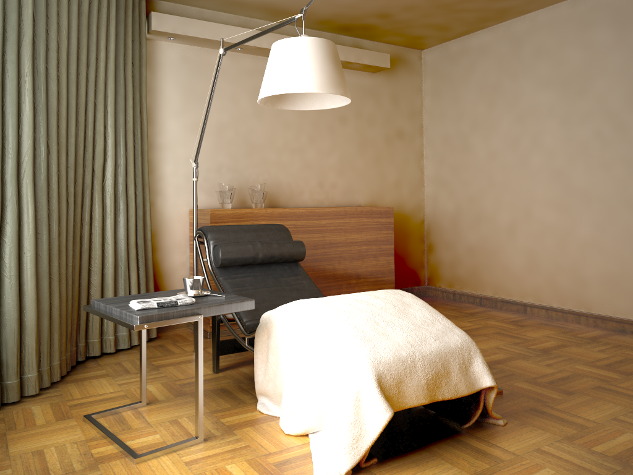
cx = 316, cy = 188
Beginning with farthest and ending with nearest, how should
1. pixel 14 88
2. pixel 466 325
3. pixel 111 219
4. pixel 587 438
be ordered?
pixel 466 325, pixel 111 219, pixel 14 88, pixel 587 438

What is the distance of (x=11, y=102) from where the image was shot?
2.58 metres

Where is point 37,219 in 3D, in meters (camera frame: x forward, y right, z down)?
(2.75, -1.41, 0.16)

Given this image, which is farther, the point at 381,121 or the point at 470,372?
the point at 381,121

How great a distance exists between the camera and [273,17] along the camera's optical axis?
4508 millimetres

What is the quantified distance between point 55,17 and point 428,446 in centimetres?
274

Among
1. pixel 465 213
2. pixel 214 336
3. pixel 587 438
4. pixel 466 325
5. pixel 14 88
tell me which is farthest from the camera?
pixel 465 213

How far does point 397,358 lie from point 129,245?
86.8 inches

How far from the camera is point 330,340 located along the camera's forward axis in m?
2.07

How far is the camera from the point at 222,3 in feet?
13.8

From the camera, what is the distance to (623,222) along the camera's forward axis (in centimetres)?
384

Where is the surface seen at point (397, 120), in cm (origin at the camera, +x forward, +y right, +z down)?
(535, 79, -67)

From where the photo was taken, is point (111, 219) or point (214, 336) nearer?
point (214, 336)

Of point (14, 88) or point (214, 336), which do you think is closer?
point (14, 88)

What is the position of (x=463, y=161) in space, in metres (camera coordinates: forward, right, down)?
(5.08, 1.37, -0.25)

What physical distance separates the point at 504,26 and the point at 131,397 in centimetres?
405

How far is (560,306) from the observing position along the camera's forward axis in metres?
4.24

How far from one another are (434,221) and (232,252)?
112 inches

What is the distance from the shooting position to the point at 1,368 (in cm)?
253

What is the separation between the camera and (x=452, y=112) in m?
5.21

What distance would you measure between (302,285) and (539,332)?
1.84 meters

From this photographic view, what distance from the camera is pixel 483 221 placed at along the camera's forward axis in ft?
16.0

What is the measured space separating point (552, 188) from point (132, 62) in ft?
10.8
